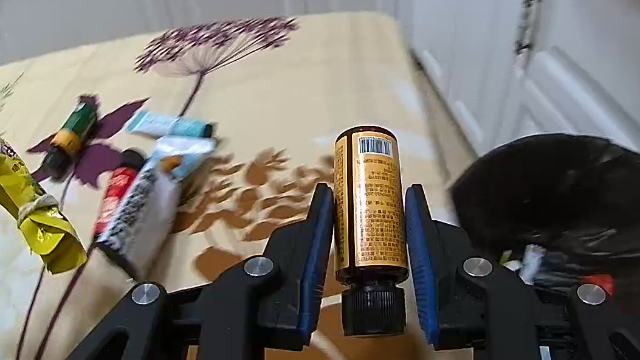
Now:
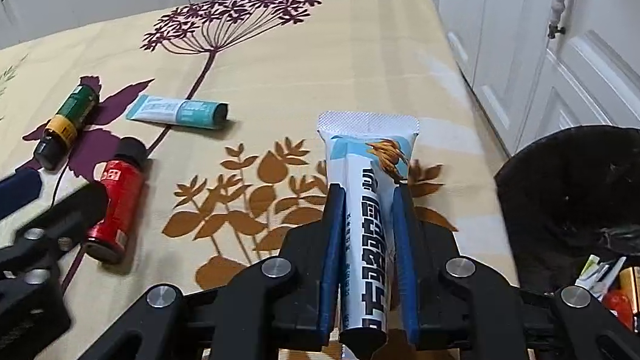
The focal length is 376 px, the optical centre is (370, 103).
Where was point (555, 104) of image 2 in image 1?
[524, 117]
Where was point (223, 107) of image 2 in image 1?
[211, 127]
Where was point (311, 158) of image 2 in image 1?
[291, 164]
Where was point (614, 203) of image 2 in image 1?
[574, 206]
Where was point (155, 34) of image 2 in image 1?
[146, 57]
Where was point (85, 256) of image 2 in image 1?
[94, 253]
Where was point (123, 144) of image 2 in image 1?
[125, 155]
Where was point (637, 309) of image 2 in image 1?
hidden
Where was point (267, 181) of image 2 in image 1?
[252, 184]
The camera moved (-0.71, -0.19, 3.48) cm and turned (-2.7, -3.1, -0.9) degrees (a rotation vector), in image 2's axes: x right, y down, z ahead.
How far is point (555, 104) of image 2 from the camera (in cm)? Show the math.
In image 1: (524, 117)
Lens distortion: too large to triangulate
Estimated depth ≈ 62.6 cm
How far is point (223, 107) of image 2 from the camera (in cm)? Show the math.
In image 1: (211, 127)
Lens distortion: too large to triangulate
Estimated depth ≈ 20.3 cm
